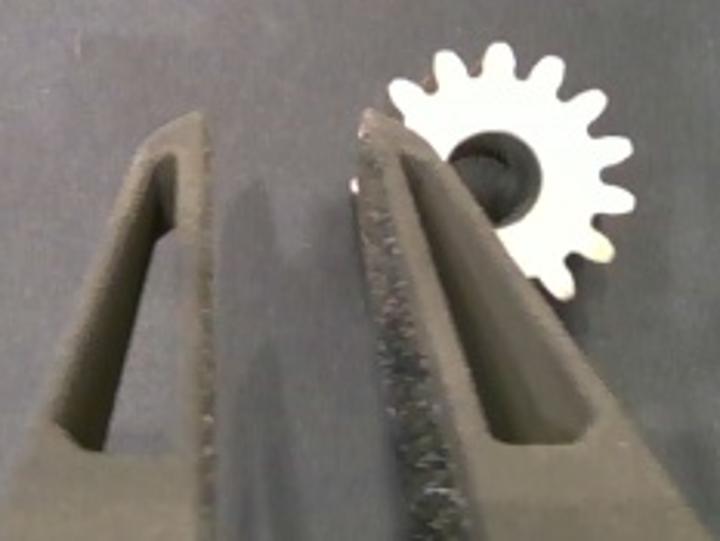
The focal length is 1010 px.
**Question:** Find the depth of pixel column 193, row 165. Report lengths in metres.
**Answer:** 0.102 m.

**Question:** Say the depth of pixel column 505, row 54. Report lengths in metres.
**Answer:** 0.155 m.

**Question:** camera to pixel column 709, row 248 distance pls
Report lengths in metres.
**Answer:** 0.183 m.

